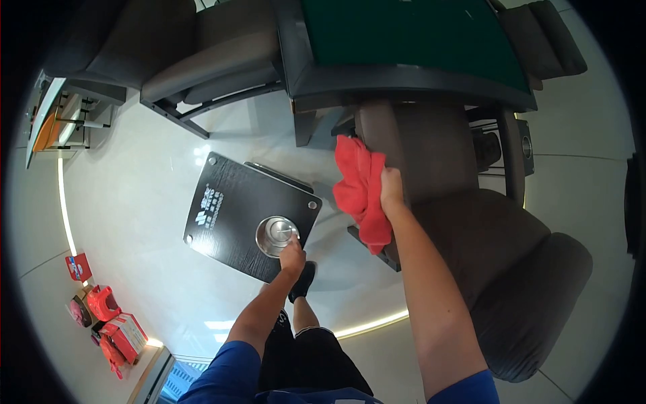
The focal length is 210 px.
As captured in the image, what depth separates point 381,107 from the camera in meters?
0.422

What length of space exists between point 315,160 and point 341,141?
26.99 inches

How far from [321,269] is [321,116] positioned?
0.907m

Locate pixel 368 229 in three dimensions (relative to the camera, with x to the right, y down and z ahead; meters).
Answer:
(0.085, 0.049, 0.414)

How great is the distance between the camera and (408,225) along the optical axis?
312mm

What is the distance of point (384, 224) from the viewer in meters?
0.388

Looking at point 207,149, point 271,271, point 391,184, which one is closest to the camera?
point 391,184

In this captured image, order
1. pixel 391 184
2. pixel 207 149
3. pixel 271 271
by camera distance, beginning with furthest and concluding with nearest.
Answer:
pixel 207 149 → pixel 271 271 → pixel 391 184

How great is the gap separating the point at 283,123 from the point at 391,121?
2.610 feet

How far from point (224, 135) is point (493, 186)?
1.410 meters

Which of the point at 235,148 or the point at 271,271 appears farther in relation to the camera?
the point at 235,148

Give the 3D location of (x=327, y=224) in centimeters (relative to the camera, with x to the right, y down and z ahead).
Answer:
(0.1, 11.2, 121.8)

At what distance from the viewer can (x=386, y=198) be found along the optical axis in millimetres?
370

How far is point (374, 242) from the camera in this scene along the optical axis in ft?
1.393

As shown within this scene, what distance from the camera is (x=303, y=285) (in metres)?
1.130

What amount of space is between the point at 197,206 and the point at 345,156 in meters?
0.489

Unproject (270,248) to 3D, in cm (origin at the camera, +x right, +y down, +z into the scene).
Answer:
(-17.7, 13.2, 61.8)

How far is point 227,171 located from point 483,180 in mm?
1014

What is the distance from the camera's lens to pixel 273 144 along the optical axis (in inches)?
43.11

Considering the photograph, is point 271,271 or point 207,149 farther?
point 207,149

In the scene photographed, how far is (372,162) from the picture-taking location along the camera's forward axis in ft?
1.237

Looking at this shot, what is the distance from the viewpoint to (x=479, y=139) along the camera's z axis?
0.959 m
